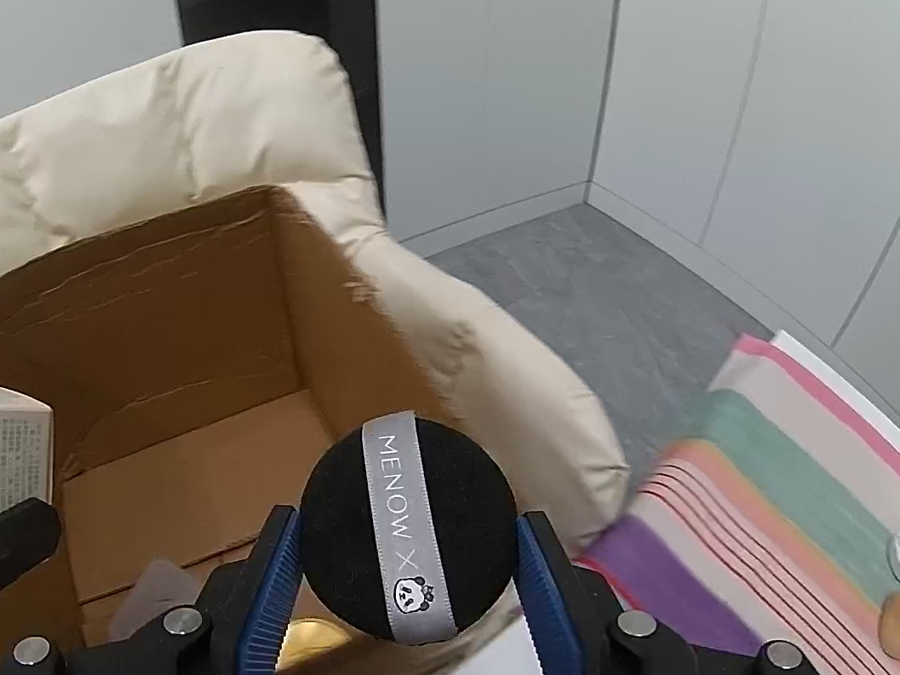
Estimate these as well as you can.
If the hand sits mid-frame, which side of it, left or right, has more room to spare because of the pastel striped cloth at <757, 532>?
left
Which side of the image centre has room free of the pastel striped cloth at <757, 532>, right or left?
left
